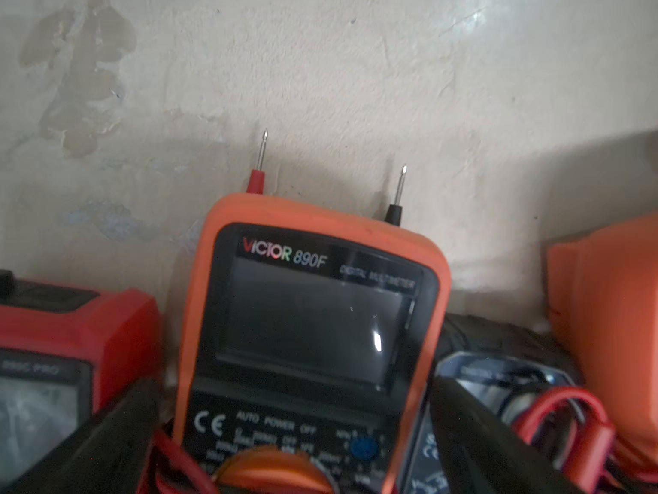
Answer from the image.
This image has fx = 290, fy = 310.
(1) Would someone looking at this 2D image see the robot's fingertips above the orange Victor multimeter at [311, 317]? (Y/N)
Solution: N.
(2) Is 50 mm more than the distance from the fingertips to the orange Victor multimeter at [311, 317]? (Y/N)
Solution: Y.
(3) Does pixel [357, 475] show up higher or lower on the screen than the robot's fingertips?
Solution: Lower.
